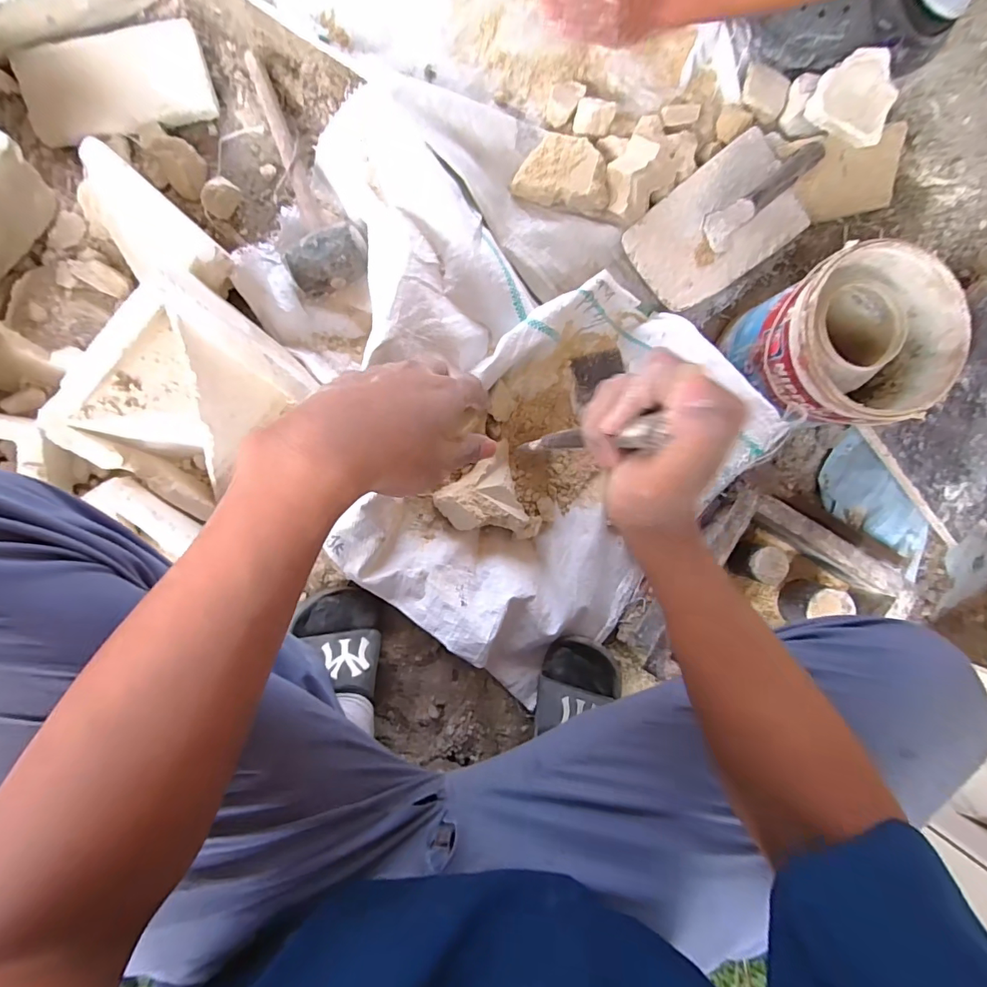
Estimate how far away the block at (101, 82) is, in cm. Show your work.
Edge pixels: (24, 103), (207, 66)
Actual span ≈ 21.9 cm
Apparent span = √((207 - 24)² + (103 - 66)²) = 187 px
Focal length ≈ 470 px
Depth = focal length × actual span / apparent span = 470 × 21.9 / 187 = 55.0 cm
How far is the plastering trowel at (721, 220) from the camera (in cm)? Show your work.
Edge pixels: (647, 288), (815, 152)
Actual span ≈ 27.0 cm
Apparent span = √((815 - 647)² + (288 - 152)²) = 216 px
Depth = focal length × actual span / apparent span = 470 × 27.0 / 216 = 58.8 cm
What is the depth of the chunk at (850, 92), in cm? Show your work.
Edge pixels: (885, 48), (839, 138)
Actual span ≈ 12.9 cm
Apparent span = √((885 - 839)² + (138 - 48)²) = 101 px
Depth = focal length × actual span / apparent span = 470 × 12.9 / 101 = 60.0 cm
